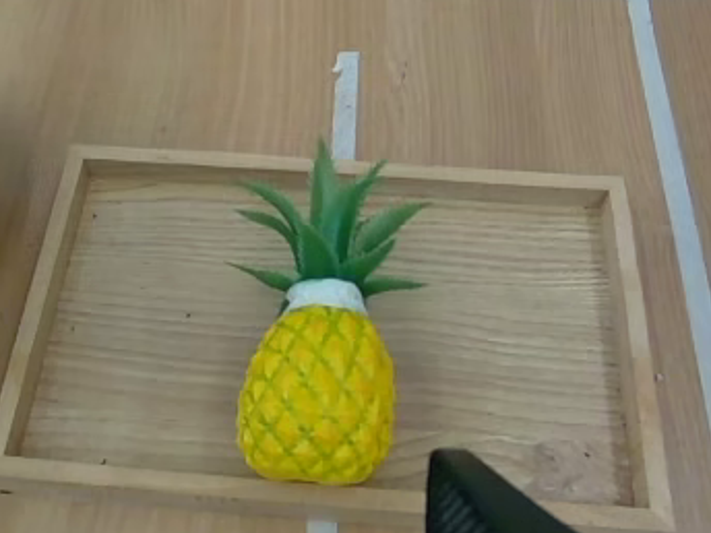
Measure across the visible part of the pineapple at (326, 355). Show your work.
Physical size ≈ 12.3 cm
Edge pixels: (323, 482), (331, 164)
Size in pixels = √((331 − 323)² + (482 − 164)²) = 318 px
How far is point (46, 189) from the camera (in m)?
0.400
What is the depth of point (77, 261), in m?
0.368
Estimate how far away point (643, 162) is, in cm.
39.8
